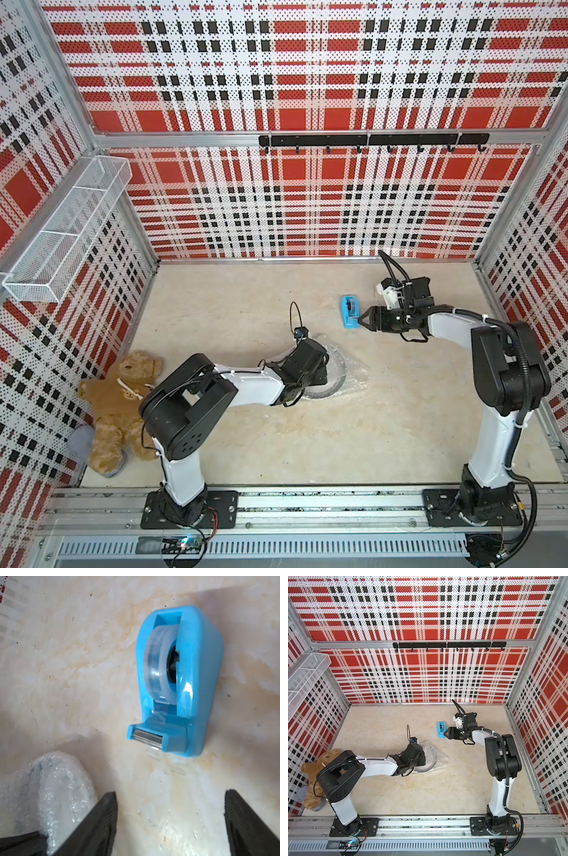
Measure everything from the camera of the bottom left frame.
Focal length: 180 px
Operator: Are you pointing at the blue tape dispenser @ column 186, row 672 closely enough that the miss is under 4.4 centimeters? Write 1 for yes and 0 for no.
Robot: 0
Operator: What is the depth gap between the gripper fingertips and the blue tape dispenser @ column 186, row 672, along the approach direction only, in cm? Tell me briefly.
Robot: 4.8 centimeters or so.
